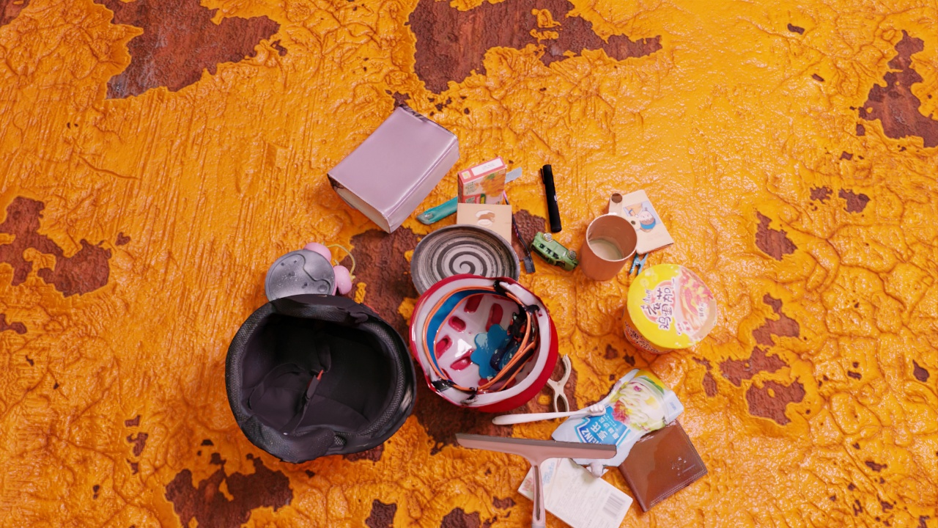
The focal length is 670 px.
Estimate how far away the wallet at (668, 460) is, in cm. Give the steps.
Edge pixels: (628, 484), (692, 444)
True span ≈ 11.8 cm
Span in the image = sqrt((692 - 628)^2 + (484 - 444)^2) = 75 px
Distance from the camera = focal length * true span / span in the image = 670 * 11.8 / 75 = 105.4 cm
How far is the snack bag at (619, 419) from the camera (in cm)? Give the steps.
Edge pixels: (573, 459), (665, 385)
True span ≈ 18.5 cm
Span in the image = sqrt((665 - 573)^2 + (459 - 385)^2) = 118 px
Distance from the camera = focal length * true span / span in the image = 670 * 18.5 / 118 = 105.0 cm
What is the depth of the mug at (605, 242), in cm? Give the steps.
Edge pixels: (608, 212), (608, 279)
True span ≈ 11.4 cm
Span in the image = 279 - 212 = 67 px
Distance from the camera = focal length * true span / span in the image = 670 * 11.4 / 67 = 114.0 cm
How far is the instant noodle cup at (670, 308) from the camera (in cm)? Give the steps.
Edge pixels: (624, 309), (717, 309)
True span ≈ 15.1 cm
Span in the image = 717 - 624 = 93 px
Distance from the camera = focal length * true span / span in the image = 670 * 15.1 / 93 = 108.8 cm
